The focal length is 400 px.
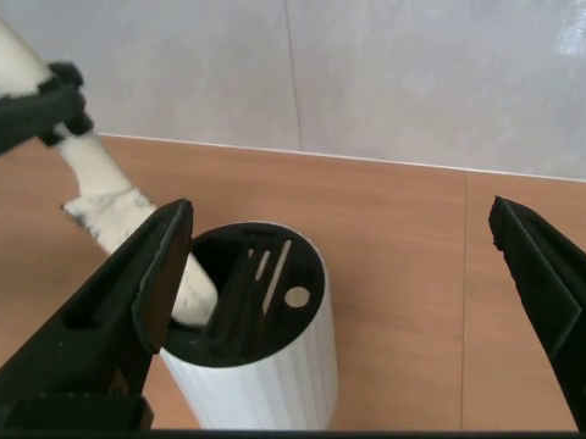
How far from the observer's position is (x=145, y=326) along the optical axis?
9.0 centimetres

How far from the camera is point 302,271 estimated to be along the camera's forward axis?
331 mm

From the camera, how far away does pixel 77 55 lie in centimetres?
83.5

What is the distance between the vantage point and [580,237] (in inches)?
23.58

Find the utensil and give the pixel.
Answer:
(97,194)

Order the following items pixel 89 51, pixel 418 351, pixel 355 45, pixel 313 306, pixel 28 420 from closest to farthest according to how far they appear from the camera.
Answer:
pixel 28 420 < pixel 313 306 < pixel 418 351 < pixel 355 45 < pixel 89 51

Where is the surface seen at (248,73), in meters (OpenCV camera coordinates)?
(-0.081, -0.268, 0.740)

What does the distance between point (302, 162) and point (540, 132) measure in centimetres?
42.7

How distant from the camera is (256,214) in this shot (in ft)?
2.38

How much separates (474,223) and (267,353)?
1.607ft

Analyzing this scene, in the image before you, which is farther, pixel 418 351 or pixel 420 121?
pixel 420 121

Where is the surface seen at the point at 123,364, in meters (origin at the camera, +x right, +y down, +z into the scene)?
(-0.034, 0.029, 0.083)

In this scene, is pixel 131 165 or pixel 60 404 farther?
pixel 131 165

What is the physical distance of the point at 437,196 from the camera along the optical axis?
0.70 meters

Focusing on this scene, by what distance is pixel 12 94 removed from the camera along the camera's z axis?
23.0 cm

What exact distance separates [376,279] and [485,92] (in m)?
0.35

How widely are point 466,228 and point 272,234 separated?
0.42 m

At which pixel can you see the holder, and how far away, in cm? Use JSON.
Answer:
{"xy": [250, 329], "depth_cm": 29.9}

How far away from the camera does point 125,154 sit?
92.0 cm
